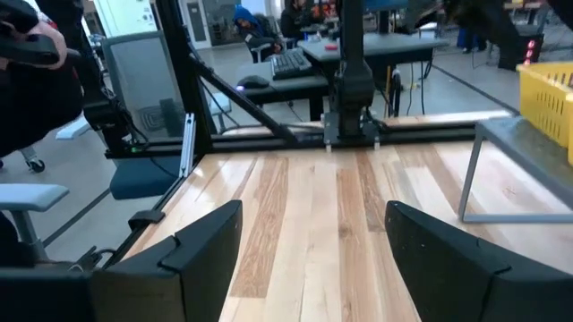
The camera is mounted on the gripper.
<question>Is the basket located at (550, 114) beyond where the jaws end up after a 30 centimetres advance along their pointing direction? Reply YES or NO.</question>
<answer>NO</answer>
<question>To aim at the basket located at (550, 114), where should the TCP go, across and up or down? Tell me briefly.</question>
<answer>Adjust 24.2 centimetres to the right and 0.1 centimetres up.</answer>
